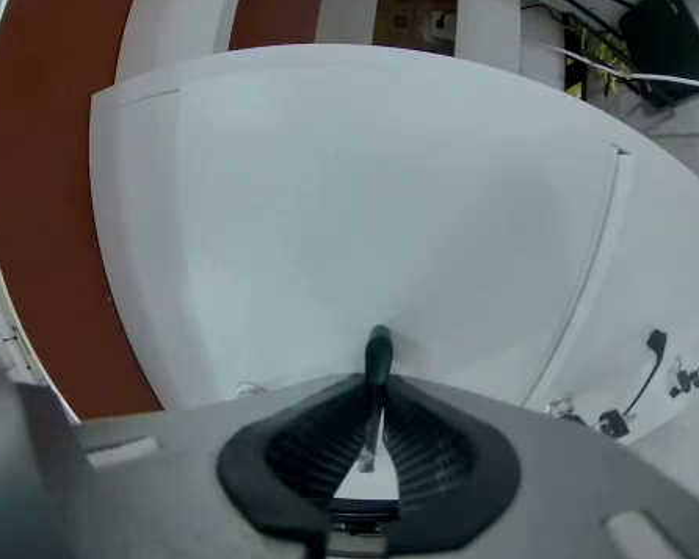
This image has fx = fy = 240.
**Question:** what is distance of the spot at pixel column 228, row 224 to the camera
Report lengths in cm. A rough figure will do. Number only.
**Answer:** 10

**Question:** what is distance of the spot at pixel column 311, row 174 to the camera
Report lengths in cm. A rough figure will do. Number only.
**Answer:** 10

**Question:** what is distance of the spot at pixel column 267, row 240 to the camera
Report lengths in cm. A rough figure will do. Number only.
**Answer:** 10

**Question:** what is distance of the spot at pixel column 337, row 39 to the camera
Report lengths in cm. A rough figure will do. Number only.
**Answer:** 34

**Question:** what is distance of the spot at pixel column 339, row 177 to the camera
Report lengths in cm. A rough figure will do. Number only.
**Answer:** 10

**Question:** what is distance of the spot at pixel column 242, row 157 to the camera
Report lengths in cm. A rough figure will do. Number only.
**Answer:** 8

